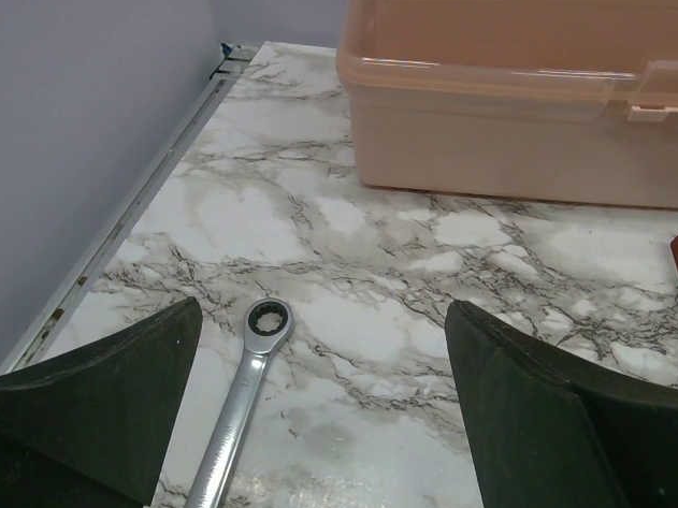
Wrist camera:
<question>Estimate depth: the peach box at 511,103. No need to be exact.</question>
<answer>By my estimate, the peach box at 511,103 is 26cm from the camera.</answer>
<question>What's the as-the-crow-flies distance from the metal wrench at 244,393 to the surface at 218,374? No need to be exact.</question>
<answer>Straight-line distance, the metal wrench at 244,393 to the surface at 218,374: 2cm.</answer>
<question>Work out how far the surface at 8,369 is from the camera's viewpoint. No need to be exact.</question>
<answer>The distance between the lens and the surface at 8,369 is 29cm.</answer>
